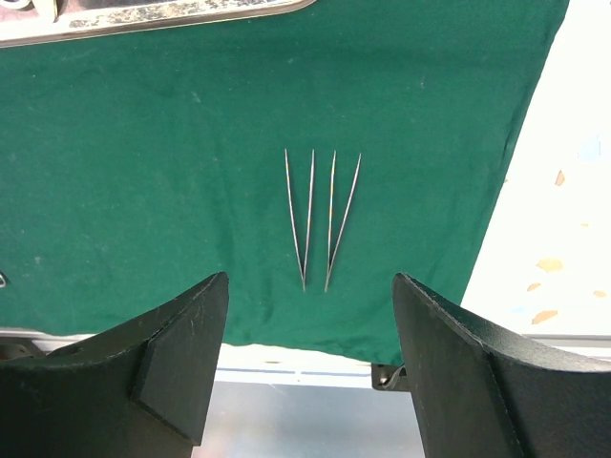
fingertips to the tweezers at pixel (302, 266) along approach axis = 3.7 in
